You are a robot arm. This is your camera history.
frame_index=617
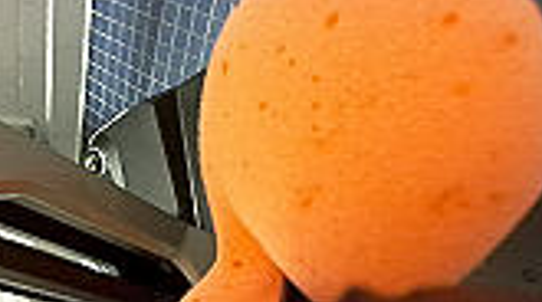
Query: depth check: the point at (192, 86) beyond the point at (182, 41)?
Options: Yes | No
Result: No
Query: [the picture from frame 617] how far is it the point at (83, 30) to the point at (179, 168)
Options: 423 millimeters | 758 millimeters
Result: 758 millimeters
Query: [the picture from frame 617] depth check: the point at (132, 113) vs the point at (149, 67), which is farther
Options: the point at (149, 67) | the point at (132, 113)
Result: the point at (149, 67)
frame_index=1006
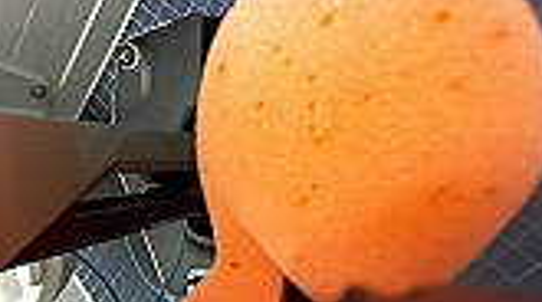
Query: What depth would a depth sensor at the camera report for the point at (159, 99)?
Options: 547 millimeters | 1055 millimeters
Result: 547 millimeters
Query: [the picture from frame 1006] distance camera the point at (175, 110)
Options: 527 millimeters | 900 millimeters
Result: 527 millimeters
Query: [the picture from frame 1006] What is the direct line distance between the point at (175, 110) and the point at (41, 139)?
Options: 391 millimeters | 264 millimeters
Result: 391 millimeters
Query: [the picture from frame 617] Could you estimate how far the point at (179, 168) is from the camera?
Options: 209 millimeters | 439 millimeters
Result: 439 millimeters
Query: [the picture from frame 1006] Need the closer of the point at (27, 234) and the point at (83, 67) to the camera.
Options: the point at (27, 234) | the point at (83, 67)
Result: the point at (27, 234)
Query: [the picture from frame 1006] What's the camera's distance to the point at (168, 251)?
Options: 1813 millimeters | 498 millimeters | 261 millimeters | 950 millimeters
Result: 498 millimeters
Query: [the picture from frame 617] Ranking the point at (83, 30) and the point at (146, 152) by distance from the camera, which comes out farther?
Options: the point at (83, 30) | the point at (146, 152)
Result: the point at (83, 30)
